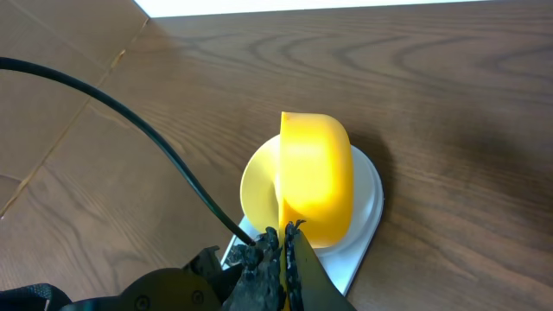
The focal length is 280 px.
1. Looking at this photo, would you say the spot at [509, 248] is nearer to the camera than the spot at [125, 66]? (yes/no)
yes
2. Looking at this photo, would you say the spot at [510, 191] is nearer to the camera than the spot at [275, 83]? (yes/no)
yes
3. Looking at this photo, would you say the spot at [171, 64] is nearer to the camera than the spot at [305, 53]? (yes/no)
no
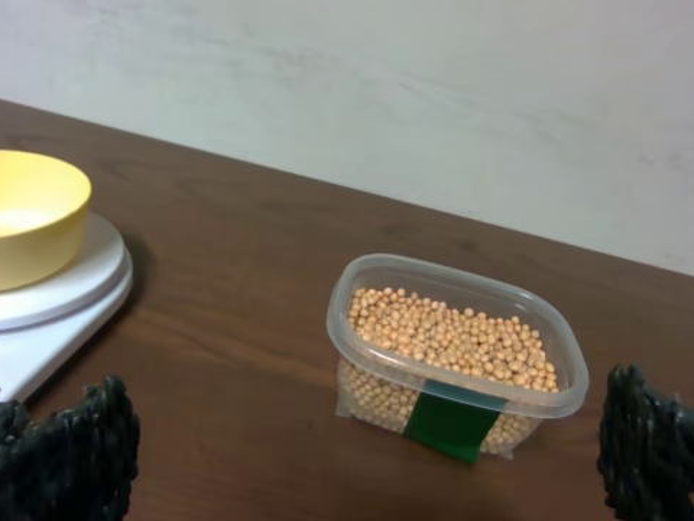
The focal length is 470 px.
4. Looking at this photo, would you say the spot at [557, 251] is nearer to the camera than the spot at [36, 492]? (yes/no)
no
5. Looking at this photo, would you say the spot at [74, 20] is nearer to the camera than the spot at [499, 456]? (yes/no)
no
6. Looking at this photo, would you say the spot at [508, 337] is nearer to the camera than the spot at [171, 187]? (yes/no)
yes
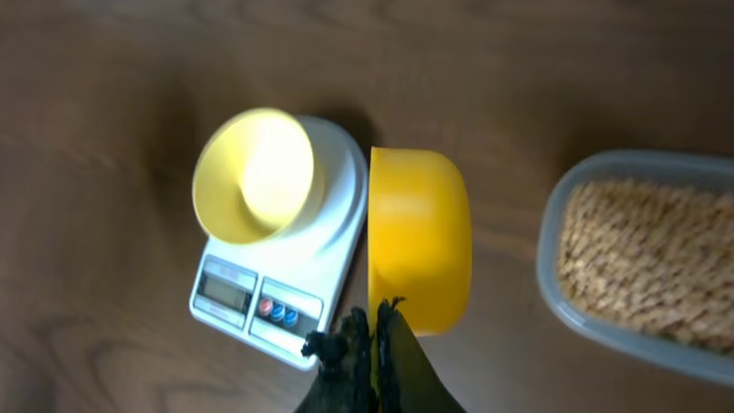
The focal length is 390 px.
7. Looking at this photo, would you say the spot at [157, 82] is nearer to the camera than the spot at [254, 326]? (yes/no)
no
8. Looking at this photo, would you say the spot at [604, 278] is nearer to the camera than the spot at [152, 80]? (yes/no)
yes
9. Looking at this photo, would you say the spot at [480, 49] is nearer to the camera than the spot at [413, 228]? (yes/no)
no
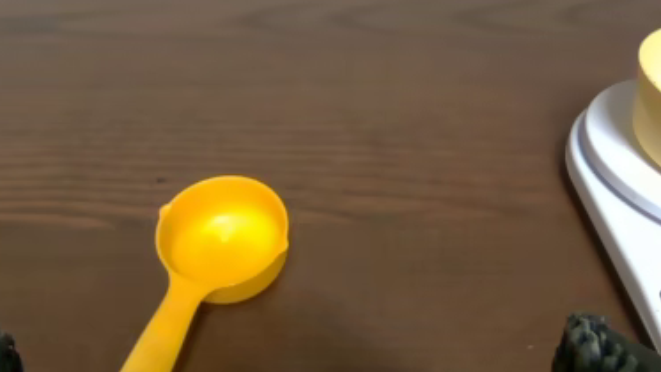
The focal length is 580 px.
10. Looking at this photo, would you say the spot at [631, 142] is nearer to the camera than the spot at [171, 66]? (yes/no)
yes
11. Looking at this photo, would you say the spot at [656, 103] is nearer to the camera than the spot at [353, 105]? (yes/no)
yes
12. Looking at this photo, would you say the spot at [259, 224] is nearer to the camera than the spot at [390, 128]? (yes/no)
yes
